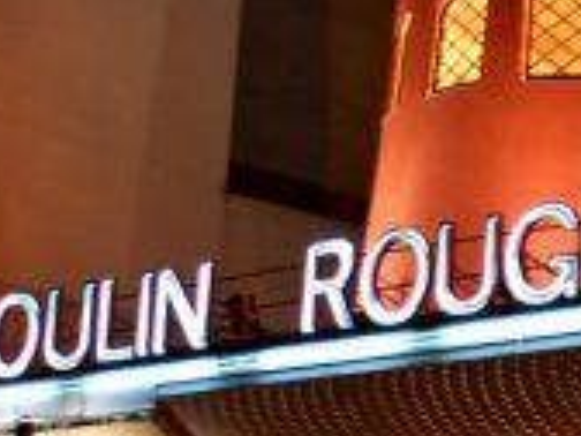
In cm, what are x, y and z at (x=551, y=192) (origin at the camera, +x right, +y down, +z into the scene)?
(174, -17, 2178)

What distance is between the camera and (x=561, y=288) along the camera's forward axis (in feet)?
60.5

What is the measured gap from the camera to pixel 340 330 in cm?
1946

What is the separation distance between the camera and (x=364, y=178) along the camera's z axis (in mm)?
29811

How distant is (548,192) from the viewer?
21.8 m

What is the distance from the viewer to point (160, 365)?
2068cm

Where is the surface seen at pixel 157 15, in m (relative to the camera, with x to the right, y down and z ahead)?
(-1.13, -1.73, 28.22)

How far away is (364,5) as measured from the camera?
98.0 ft

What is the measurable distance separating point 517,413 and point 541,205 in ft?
4.82

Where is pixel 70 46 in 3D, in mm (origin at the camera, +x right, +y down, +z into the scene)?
(-1805, -1425, 27504)

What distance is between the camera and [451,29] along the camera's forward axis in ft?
74.6

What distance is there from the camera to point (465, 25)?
2268cm

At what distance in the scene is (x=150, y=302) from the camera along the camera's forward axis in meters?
20.9

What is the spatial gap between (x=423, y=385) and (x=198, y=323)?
5.80 ft
